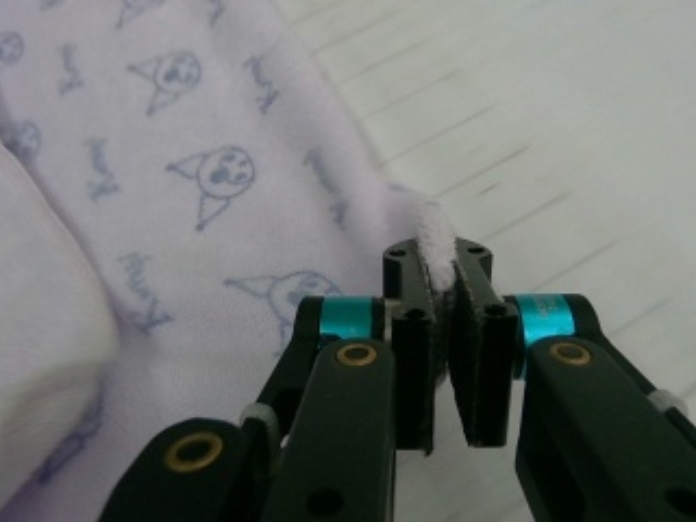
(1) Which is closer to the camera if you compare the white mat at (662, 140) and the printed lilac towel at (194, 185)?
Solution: the white mat
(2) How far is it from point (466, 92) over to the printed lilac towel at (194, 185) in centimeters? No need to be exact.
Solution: 10 centimeters
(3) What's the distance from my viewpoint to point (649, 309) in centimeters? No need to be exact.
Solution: 11 centimeters
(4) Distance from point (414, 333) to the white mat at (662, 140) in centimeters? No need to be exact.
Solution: 11 centimeters
